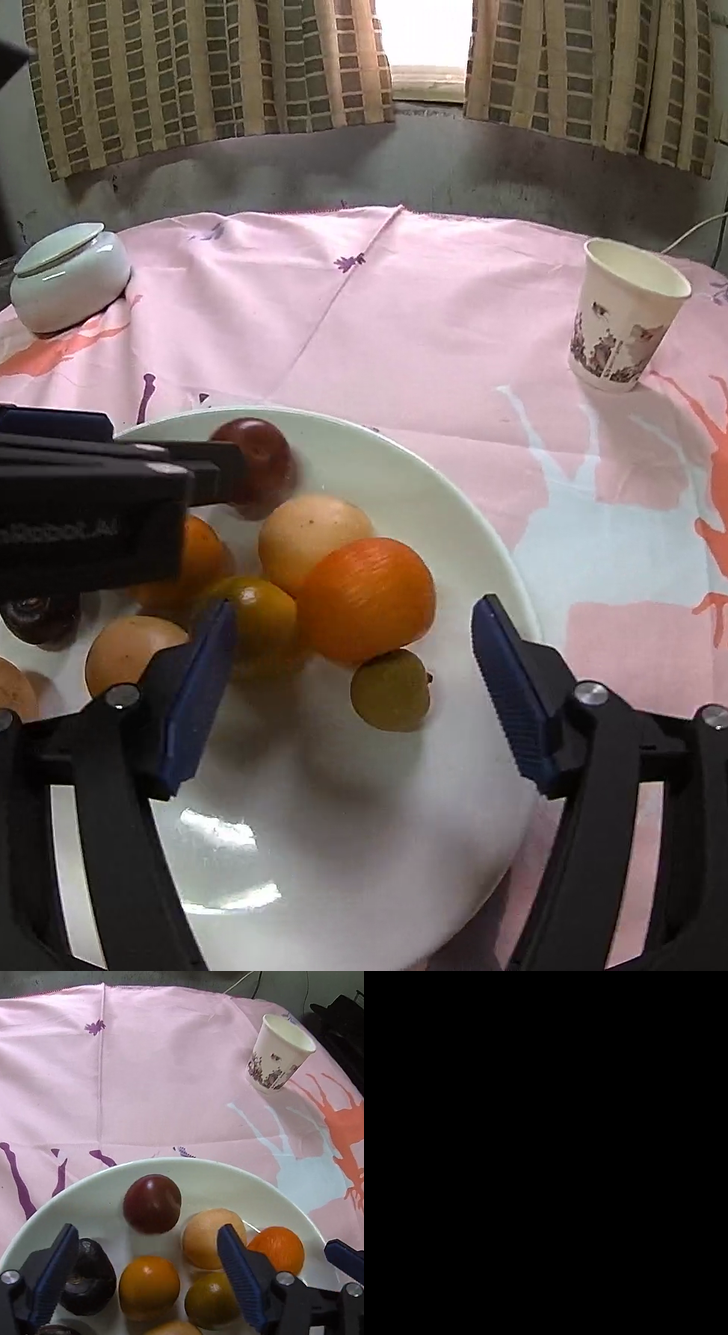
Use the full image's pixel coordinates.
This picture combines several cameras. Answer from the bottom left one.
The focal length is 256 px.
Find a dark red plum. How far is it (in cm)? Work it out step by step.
Position in the image: (152, 1204)
Edge pixels: (152, 1174), (152, 1235)
Apparent size = 1235 - 1174 = 61 px
Real size ~ 4.0 cm
Depth = focal length * real size / apparent size = 256 * 4.0 / 61 = 16.8 cm
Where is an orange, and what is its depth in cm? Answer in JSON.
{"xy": [278, 1251], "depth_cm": 14.4}
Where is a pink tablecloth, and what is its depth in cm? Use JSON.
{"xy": [105, 1084], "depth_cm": 26.6}
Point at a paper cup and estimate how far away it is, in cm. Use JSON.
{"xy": [280, 1053], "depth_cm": 23.8}
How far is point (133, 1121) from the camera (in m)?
0.245
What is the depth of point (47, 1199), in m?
0.191
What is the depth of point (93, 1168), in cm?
21.2
